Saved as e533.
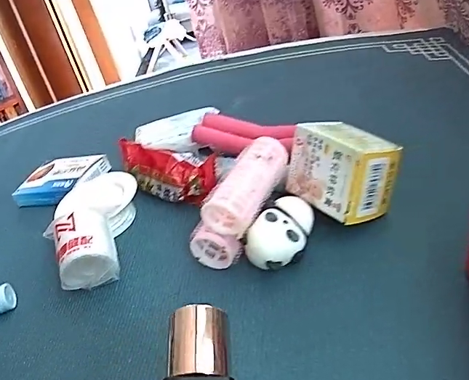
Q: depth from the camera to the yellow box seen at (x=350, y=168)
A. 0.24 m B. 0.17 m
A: A
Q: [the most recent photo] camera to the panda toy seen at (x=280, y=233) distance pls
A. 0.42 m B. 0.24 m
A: B
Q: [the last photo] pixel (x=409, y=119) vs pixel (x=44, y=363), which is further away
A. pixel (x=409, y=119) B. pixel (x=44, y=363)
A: A
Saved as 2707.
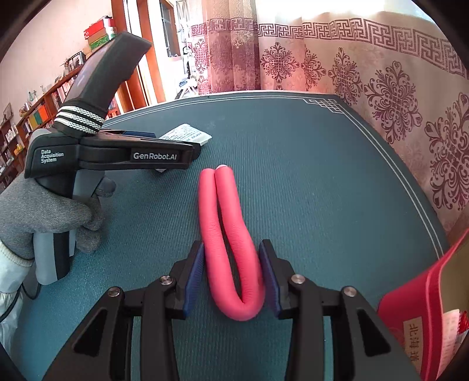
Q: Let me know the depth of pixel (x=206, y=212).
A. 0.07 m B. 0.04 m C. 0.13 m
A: C
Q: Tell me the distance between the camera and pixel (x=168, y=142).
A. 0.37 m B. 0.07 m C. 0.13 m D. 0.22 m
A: C
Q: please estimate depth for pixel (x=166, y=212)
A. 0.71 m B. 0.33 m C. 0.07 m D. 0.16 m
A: D
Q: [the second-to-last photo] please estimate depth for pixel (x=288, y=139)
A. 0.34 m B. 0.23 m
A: A
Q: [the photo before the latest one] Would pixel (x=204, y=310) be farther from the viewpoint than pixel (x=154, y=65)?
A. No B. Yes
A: A
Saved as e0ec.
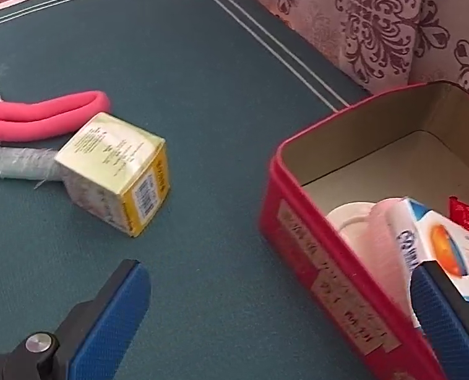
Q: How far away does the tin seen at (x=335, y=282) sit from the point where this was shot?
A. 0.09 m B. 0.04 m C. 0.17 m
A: C
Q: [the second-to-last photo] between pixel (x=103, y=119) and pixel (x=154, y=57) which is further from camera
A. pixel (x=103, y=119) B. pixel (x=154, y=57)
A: B
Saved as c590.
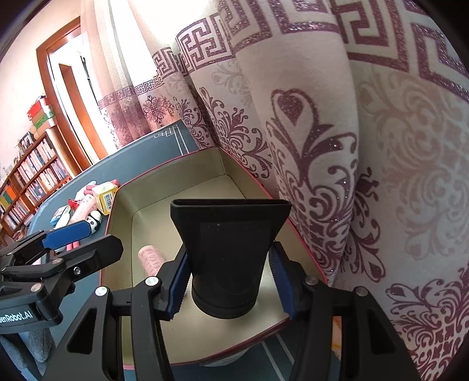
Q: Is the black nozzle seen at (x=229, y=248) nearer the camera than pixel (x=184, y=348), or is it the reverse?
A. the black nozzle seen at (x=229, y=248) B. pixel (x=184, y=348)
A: A
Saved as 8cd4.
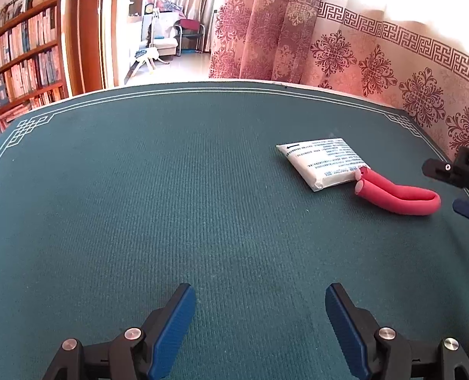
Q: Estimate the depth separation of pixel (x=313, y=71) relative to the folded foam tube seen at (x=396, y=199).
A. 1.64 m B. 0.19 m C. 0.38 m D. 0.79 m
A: C
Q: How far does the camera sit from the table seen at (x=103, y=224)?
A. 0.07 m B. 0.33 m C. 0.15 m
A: C
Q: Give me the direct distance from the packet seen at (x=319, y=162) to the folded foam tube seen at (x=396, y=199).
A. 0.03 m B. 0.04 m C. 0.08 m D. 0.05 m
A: C
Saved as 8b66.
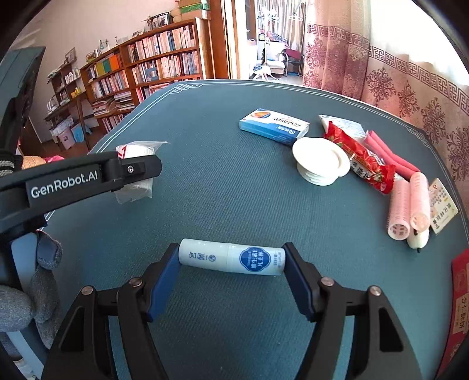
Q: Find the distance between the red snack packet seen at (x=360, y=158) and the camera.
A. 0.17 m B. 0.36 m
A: A
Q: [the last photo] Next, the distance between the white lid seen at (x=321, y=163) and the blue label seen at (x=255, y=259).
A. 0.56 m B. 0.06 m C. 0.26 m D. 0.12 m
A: D
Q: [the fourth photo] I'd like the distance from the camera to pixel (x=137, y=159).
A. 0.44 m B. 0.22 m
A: A
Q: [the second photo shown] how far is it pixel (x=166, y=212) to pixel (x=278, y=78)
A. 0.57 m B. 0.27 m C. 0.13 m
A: A
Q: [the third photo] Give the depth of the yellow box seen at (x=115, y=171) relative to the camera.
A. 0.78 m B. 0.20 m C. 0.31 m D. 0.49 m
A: B
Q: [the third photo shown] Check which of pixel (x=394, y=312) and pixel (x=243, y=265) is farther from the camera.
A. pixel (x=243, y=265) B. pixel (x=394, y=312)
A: A
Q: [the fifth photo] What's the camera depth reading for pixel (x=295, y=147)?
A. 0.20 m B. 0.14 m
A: A
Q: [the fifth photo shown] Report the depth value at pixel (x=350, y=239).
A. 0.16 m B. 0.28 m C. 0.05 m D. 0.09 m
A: A
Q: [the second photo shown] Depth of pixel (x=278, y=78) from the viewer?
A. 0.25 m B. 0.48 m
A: B
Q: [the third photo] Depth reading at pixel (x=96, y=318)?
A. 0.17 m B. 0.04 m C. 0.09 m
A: C
